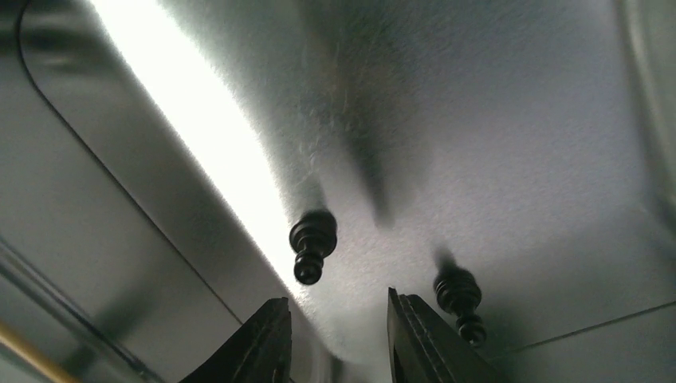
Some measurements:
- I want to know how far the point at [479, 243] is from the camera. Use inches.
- approximately 4.6 in
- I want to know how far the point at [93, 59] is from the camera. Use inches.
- approximately 3.7 in
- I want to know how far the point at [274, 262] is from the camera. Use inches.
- approximately 4.8 in
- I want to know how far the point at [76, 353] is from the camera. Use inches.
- approximately 5.7 in
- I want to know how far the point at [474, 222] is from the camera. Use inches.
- approximately 4.5 in
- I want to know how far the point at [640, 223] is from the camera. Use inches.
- approximately 4.4 in
